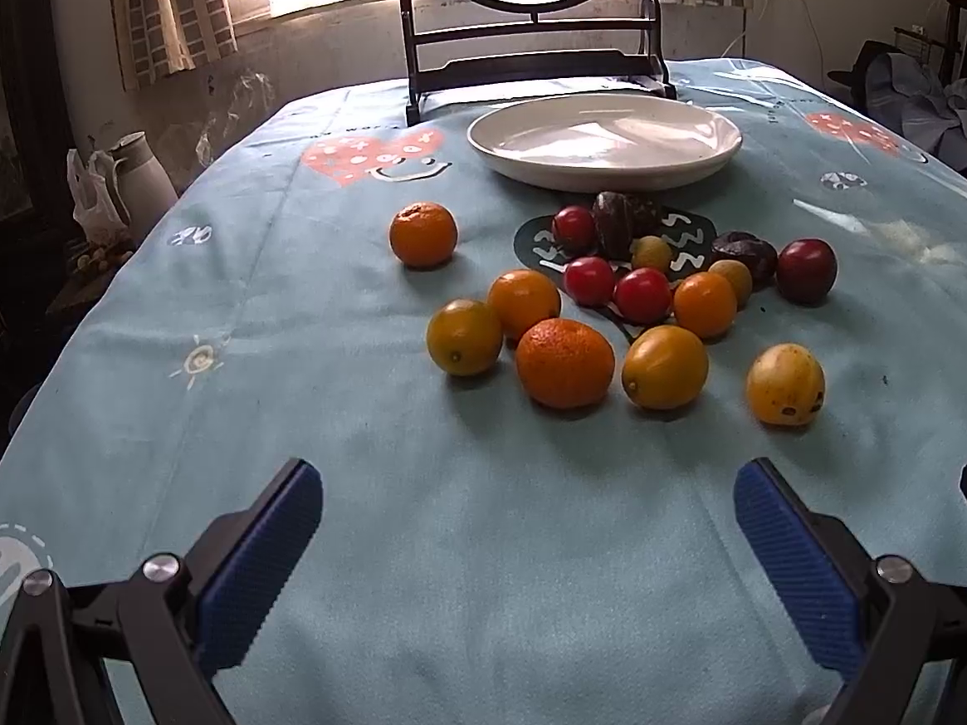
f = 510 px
Question: Turn the picture a full 360 degrees. Is the dark red plum now to the left or right of the lone orange at pixel (423,234)?
Answer: right

Question: Mirror the photo across its vertical centre line. From the lone orange at pixel (423,234), which way is the white jug now, left or right?
Answer: right

Question: Cutting the photo along a vertical line between the dark red plum and the white jug, which half, left or right, would the white jug end up in?
Answer: left

Question: Which way should the camera pan to bring the spotted yellow fruit at pixel (786,384) to the centre of the view, right or left?
Answer: right

Question: In OpenGL-style texture coordinates with v = 0 at the bottom of the image, which has the greater v, the spotted yellow fruit at pixel (786,384) or the white jug?
Answer: the white jug

